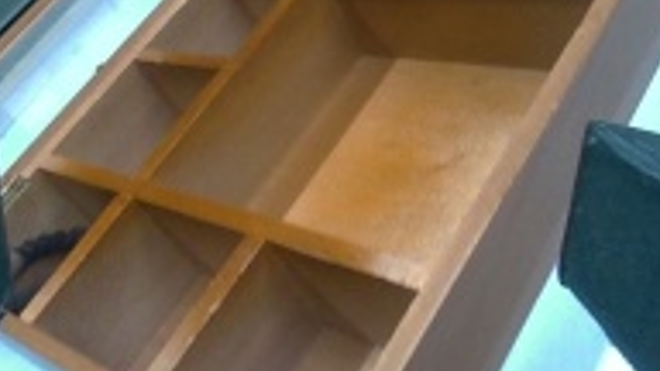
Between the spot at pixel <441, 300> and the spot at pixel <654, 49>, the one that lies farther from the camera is the spot at pixel <654, 49>.
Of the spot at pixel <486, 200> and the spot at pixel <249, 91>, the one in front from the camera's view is the spot at pixel <486, 200>.
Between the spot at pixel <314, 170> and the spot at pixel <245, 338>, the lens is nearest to the spot at pixel <245, 338>.
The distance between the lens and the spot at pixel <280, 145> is 31.4cm.
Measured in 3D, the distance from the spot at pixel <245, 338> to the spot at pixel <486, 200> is 8.2cm.
